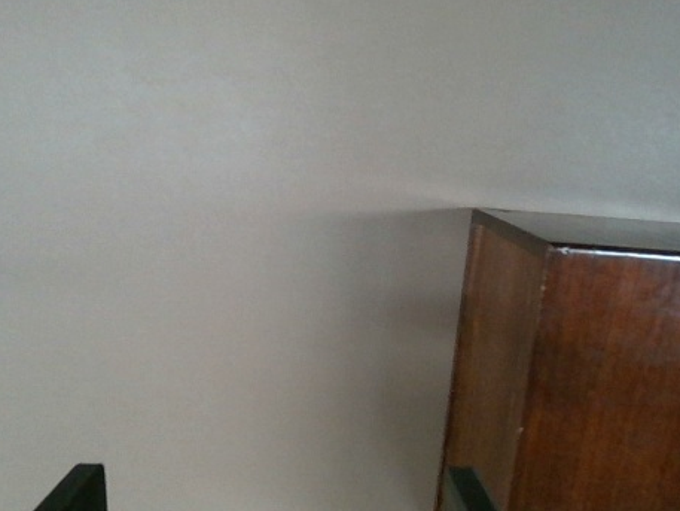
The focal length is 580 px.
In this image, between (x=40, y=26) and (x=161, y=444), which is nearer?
(x=40, y=26)

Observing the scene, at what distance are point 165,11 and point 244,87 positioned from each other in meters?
0.096

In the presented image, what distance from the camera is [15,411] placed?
0.583m

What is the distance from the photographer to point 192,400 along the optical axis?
1.889 ft

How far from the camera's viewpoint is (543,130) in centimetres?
52.5

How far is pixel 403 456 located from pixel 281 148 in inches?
12.91

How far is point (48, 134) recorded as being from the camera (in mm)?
534

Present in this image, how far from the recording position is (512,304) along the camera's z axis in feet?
1.275

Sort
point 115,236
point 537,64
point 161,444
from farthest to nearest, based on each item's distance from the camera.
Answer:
point 161,444 > point 115,236 > point 537,64

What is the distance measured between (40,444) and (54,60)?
391mm

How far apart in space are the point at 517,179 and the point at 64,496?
0.479m

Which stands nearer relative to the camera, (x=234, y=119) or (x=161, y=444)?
(x=234, y=119)

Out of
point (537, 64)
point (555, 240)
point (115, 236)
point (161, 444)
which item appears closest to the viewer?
point (555, 240)

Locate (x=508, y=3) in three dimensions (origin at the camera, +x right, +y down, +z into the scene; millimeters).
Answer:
(144, -215, 509)

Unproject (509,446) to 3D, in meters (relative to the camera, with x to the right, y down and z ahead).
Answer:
(0.107, 0.120, 0.363)

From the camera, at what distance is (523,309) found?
0.366 meters

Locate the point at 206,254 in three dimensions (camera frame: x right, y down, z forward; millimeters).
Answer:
(-129, -1, 550)

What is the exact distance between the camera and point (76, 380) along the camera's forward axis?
22.65 inches

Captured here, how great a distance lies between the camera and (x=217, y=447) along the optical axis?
1.916ft

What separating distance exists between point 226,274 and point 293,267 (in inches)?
2.58

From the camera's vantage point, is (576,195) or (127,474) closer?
(576,195)

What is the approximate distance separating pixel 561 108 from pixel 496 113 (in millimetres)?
57

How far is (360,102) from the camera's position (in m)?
0.524
